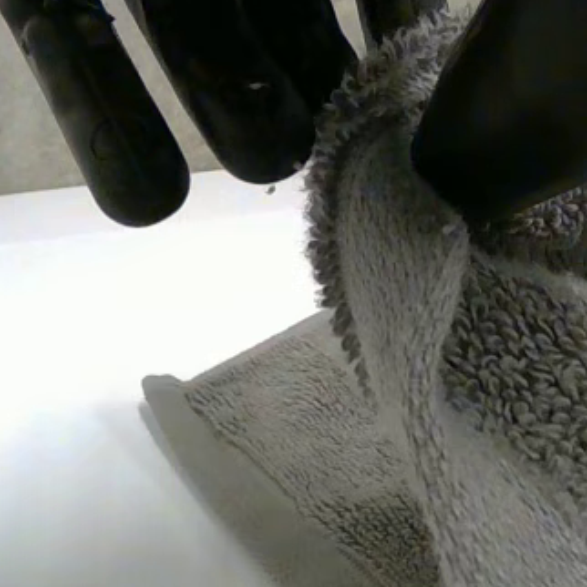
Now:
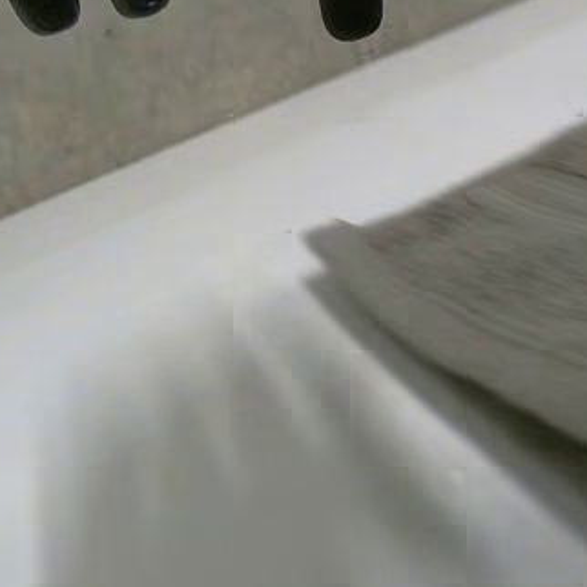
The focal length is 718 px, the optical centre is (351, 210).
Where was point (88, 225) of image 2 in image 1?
[205, 208]
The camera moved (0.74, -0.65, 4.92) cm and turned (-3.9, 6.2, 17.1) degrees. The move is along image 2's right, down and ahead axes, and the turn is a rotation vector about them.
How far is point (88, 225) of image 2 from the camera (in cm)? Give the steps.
Same point in image 1: (205, 208)
Lens distortion: small
With the camera's turn undone = (205, 208) rotated by (3.9, -6.2, -17.1) degrees = (122, 215)
Shift in x = 122 - 88 = 34 px
Pixels from centre = 122 - 351 = -229 px
Depth = (focal length * move right - pixels from centre * move ahead) / shift = (718 * 0.74 - (-229) * 4.92) / 34 = (531.32 - (-1126.68)) / 34 = 1658 / 34 = 48.8 cm
